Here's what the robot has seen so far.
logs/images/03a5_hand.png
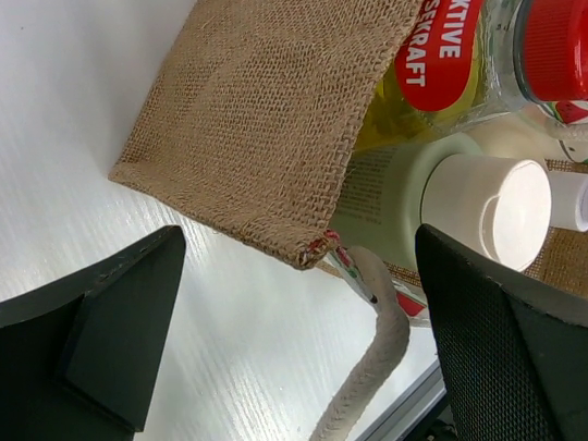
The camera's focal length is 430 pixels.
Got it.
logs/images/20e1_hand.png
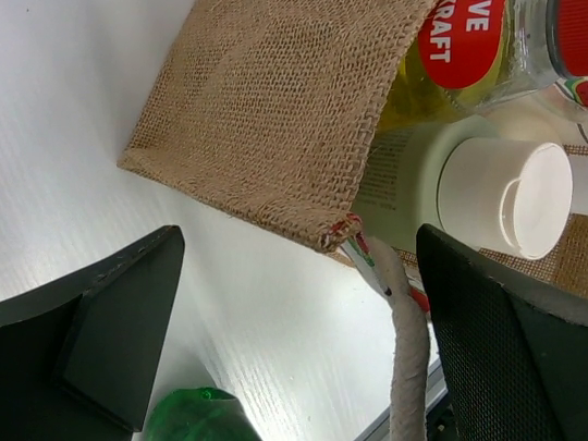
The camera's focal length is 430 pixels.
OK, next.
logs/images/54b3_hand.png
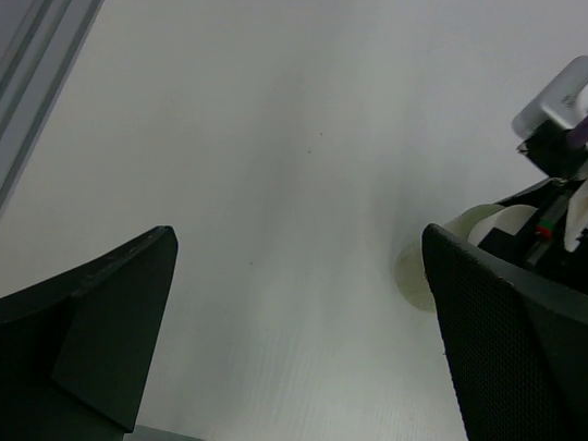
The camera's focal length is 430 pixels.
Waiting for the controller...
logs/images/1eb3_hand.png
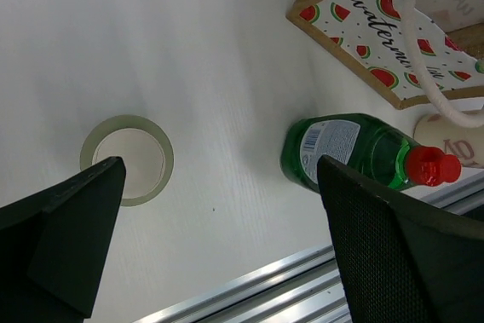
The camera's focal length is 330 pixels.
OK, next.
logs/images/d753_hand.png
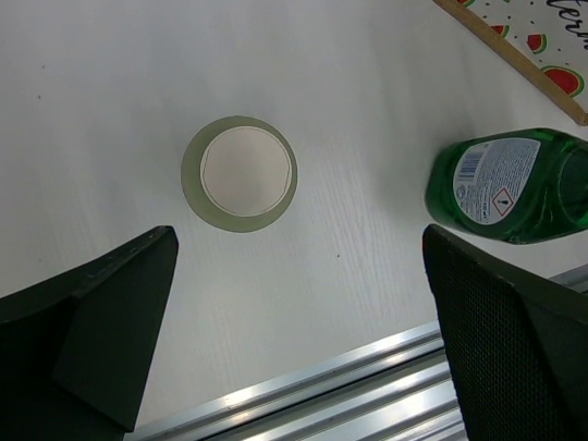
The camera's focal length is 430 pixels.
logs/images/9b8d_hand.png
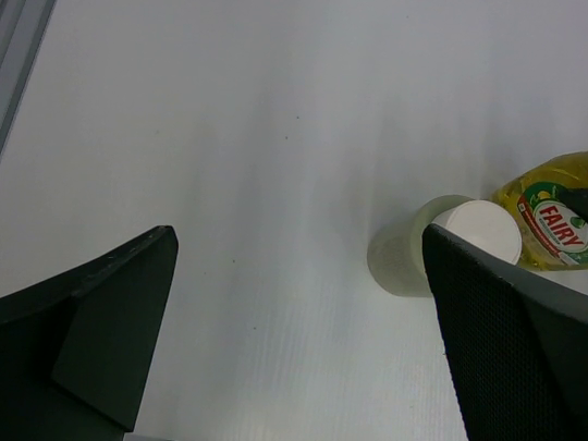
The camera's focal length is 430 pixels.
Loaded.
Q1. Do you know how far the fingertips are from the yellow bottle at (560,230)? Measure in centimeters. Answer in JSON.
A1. {"estimate_cm": 27.2}

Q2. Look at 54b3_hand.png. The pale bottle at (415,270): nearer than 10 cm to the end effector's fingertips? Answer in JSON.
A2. {"estimate": false}

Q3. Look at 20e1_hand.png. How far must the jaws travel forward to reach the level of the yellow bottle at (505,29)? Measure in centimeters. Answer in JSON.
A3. {"estimate_cm": 1.7}

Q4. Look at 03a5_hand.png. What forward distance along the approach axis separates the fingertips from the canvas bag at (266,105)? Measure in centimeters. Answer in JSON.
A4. {"estimate_cm": 3.0}

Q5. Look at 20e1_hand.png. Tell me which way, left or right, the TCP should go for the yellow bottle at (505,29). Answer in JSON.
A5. {"estimate": "right"}

